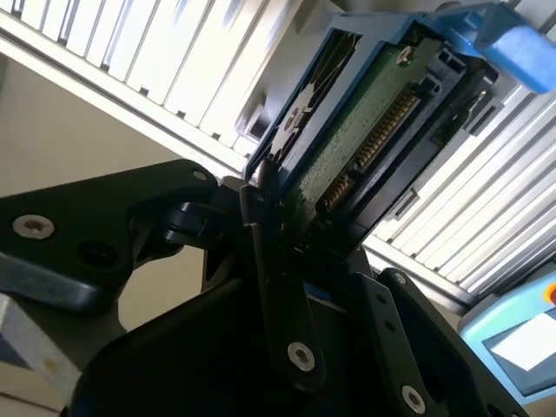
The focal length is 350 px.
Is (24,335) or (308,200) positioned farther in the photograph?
(308,200)

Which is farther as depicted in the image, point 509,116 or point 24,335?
point 509,116

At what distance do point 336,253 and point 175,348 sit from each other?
6.5 centimetres

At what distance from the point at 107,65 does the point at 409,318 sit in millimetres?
353

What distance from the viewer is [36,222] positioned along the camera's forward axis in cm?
6.8

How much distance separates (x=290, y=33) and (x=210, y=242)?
0.263 metres

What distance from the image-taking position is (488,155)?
0.354 m

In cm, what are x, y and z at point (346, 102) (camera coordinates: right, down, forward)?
(2.5, -3.8, 12.3)

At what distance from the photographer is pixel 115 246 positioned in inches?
2.86

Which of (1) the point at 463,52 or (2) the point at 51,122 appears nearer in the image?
(1) the point at 463,52

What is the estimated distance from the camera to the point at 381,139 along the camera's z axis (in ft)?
0.331

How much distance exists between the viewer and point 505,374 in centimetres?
46.5

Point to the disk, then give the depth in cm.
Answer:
[365,130], 10.5 cm

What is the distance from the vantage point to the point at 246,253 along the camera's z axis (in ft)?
0.306

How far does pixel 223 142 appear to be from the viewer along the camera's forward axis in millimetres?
367

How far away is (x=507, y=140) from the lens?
0.344 meters

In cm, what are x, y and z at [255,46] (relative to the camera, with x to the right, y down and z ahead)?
(-1.9, -14.9, 31.7)

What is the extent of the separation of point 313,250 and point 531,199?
376 millimetres
